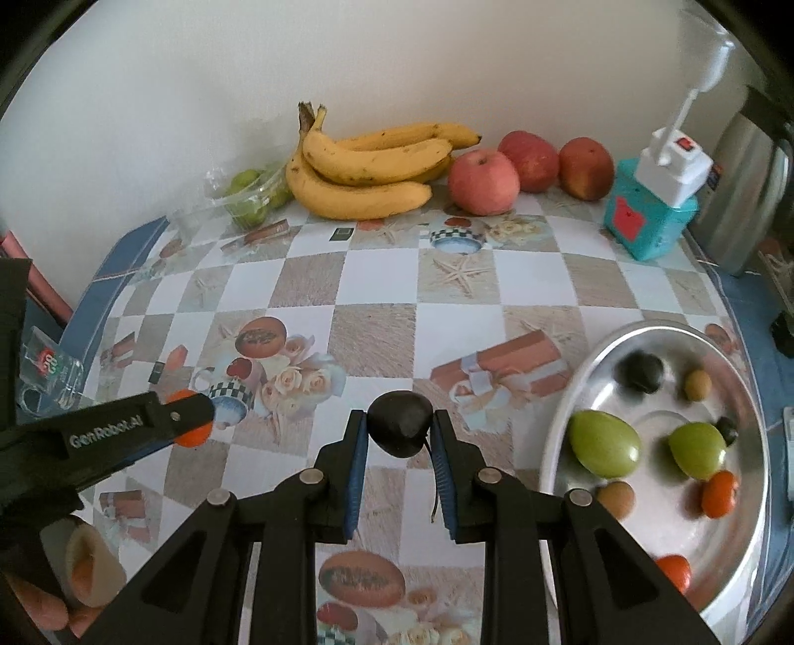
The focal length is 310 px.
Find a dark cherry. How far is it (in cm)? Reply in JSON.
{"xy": [401, 415], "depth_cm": 11.2}
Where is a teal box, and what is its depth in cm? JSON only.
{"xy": [638, 218], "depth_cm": 20.6}
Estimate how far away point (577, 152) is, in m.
0.253
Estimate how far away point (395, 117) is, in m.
0.318
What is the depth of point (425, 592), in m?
0.133
